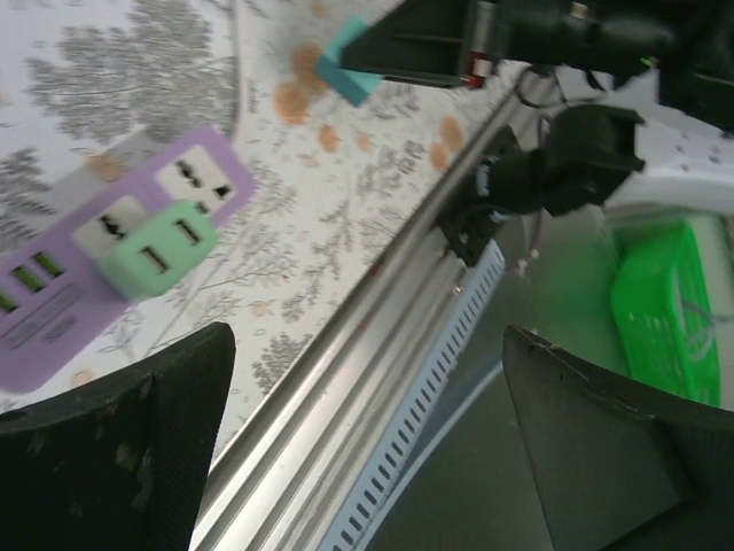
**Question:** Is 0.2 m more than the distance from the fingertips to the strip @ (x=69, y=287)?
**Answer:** yes

